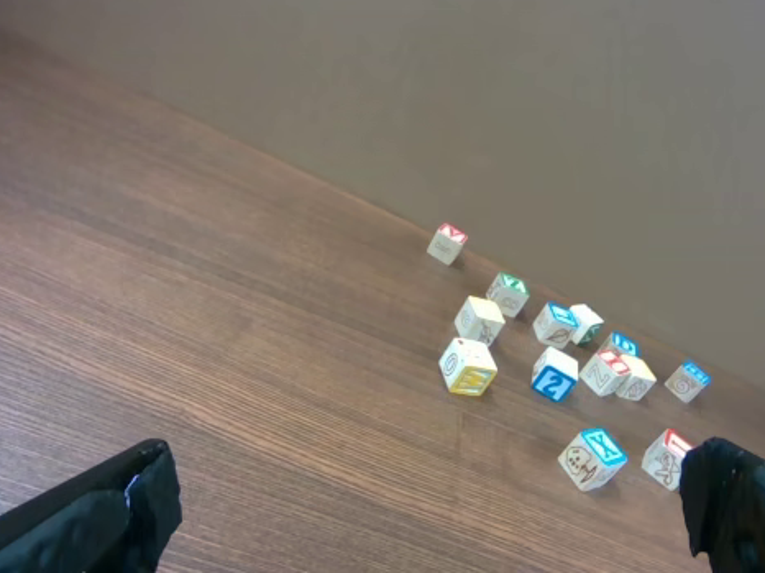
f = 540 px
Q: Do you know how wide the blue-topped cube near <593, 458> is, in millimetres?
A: Roughly 42 millimetres.
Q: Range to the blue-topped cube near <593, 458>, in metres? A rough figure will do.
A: Approximately 0.37 metres.
